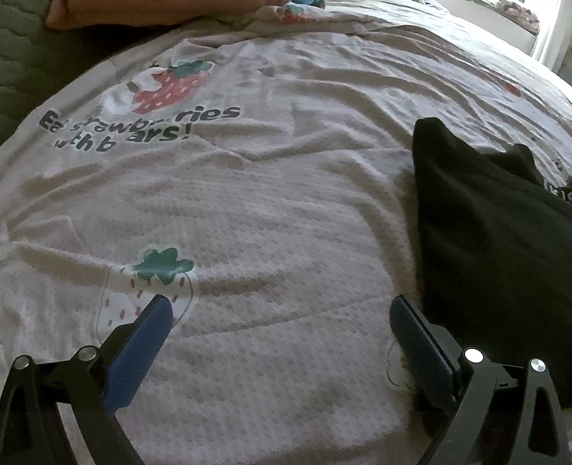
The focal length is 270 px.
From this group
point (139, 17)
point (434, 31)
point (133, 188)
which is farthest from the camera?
point (434, 31)

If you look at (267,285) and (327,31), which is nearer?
(267,285)

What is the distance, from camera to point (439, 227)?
0.154m

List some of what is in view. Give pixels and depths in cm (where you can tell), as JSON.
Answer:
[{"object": "black garment", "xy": [511, 235]}, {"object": "white strawberry-print bed sheet", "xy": [236, 208], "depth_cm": 16.6}]

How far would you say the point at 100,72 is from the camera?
242mm

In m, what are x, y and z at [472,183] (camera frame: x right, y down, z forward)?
(0.151, -0.038, 0.178)

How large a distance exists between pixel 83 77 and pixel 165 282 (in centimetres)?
31.5

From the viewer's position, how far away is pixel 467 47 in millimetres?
489

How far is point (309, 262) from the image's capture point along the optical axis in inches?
5.91

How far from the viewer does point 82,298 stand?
12.5cm

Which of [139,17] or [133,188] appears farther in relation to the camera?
[139,17]

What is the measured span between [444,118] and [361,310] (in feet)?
0.789

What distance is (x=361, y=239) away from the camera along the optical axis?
0.160 metres

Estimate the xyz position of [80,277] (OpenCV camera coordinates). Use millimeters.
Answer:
(-130, 29, 132)

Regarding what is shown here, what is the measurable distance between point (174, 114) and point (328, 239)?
7.32 inches

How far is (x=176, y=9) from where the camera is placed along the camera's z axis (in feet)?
0.990

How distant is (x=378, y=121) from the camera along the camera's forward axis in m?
0.221

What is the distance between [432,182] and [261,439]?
0.624ft
